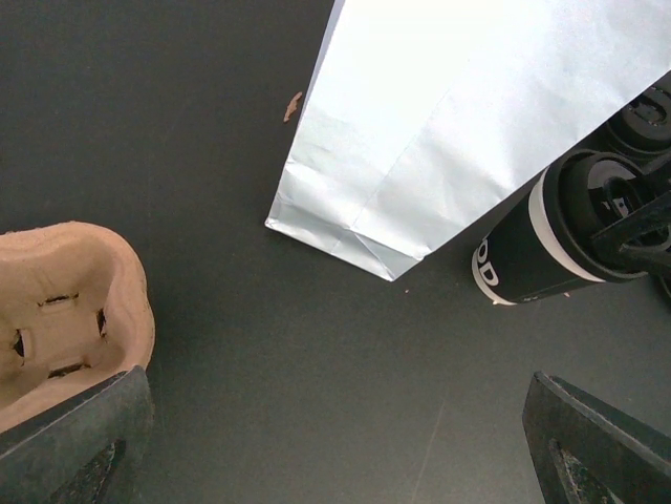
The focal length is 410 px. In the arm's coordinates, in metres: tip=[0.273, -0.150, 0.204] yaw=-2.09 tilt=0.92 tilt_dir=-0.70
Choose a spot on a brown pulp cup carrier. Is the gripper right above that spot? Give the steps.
Brown pulp cup carrier: at (76, 312)
Where the gripper would land: (268, 432)
Error right in the picture ~ -0.127 m
Error up in the picture ~ 0.065 m
Picture right, in the arm's axes = (cos(yaw), sin(yaw)) = (cos(-2.09), sin(-2.09)) = (-0.496, -0.868)
Picture up, in the arm's axes = (-sin(yaw), cos(yaw)) = (0.868, -0.496)
Move = error right * picture right + error up * picture up = -0.127 * (-0.496, -0.868) + 0.065 * (0.868, -0.496) = (0.119, 0.078) m
New position = tip + move = (0.273, -0.150) + (0.119, 0.078) = (0.392, -0.072) m
Length of the move = sqrt(0.119**2 + 0.078**2) = 0.142 m
Lined up (within 0.02 m)? 0.142 >= 0.02, so no
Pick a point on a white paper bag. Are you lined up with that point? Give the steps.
White paper bag: at (444, 102)
Where the gripper would land: (268, 432)
Error right in the picture ~ 0.049 m
Error up in the picture ~ 0.125 m
Picture right, in the arm's axes = (cos(yaw), sin(yaw)) = (cos(-2.09), sin(-2.09)) = (-0.496, -0.868)
Picture up, in the arm's axes = (-sin(yaw), cos(yaw)) = (0.868, -0.496)
Move = error right * picture right + error up * picture up = 0.049 * (-0.496, -0.868) + 0.125 * (0.868, -0.496) = (0.084, -0.105) m
New position = tip + move = (0.273, -0.150) + (0.084, -0.105) = (0.357, -0.255) m
Length of the move = sqrt(0.084**2 + (-0.105)**2) = 0.134 m
Lined up (within 0.02 m)? 0.134 >= 0.02, so no
